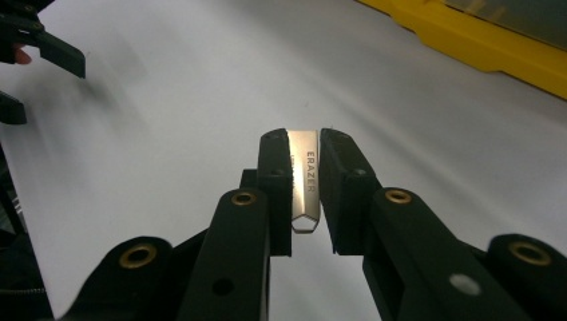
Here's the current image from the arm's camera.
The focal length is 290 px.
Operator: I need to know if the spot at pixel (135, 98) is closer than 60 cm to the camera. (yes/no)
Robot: Yes
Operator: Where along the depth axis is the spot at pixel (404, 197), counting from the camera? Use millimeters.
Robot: About 75 mm from the camera.
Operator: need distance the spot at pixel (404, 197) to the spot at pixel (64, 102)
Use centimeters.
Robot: Approximately 36.6 cm.
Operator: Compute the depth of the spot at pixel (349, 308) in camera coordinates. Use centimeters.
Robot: Looks like 16.4 cm.
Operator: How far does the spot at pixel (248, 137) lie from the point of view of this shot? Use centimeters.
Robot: Estimated at 23.1 cm.
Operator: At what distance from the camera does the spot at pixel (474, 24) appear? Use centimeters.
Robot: Its depth is about 18.7 cm.
